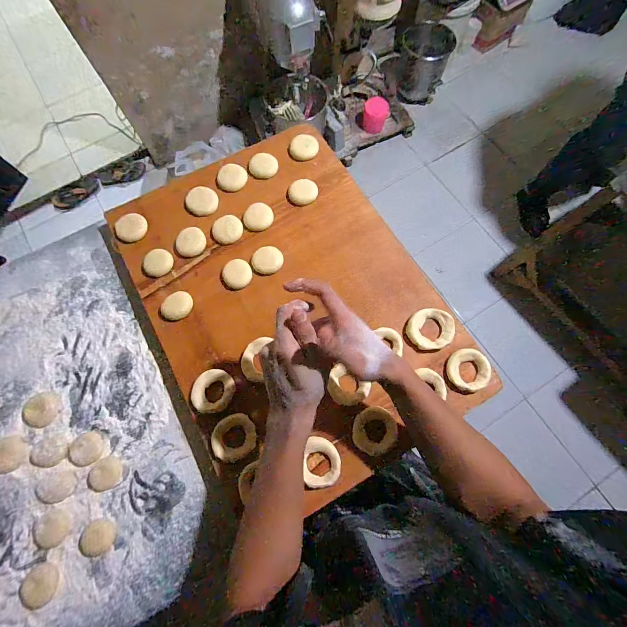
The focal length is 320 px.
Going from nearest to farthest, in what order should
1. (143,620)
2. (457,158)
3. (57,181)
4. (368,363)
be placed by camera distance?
(368,363), (143,620), (457,158), (57,181)

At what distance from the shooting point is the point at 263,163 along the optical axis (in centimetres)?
60.2

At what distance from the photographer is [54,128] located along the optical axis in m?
1.82

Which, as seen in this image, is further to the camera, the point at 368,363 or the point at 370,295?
the point at 370,295

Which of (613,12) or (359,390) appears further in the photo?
(613,12)

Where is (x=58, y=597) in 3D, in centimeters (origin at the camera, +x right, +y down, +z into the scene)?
(-35.4, 39.4, 44.4)

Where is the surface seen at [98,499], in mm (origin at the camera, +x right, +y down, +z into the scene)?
(-323, 279, 480)

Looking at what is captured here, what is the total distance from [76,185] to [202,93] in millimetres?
859

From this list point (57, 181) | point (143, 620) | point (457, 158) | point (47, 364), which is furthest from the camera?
point (57, 181)

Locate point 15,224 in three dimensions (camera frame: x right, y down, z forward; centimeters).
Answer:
(-154.7, -46.4, 166.0)

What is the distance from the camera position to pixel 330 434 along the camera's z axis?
461 millimetres

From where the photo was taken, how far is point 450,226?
1812mm

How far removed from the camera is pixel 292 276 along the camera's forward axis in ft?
1.76

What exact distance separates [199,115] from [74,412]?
1.62 m

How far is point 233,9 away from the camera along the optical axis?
1393 millimetres

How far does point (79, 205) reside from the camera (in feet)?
5.72

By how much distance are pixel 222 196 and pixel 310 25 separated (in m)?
0.99

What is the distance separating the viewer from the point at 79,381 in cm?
53.7

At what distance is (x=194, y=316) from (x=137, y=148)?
5.733ft

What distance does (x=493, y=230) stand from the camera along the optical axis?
1.58 metres

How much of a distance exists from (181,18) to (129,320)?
1.50m

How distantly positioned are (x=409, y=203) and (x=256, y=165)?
4.634ft

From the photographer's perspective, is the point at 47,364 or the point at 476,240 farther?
the point at 476,240
